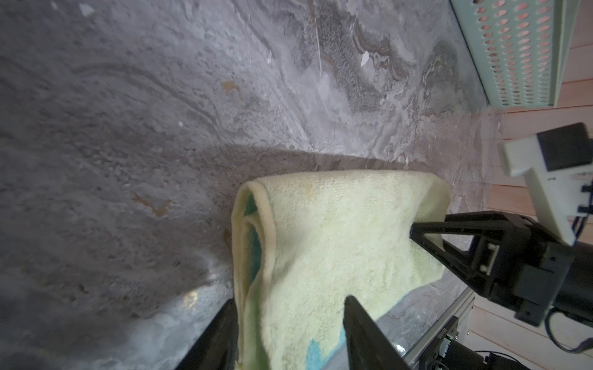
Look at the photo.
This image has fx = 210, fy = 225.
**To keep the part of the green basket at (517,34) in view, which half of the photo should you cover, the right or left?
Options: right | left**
left

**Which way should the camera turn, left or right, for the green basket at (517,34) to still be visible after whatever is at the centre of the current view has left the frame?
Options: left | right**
right

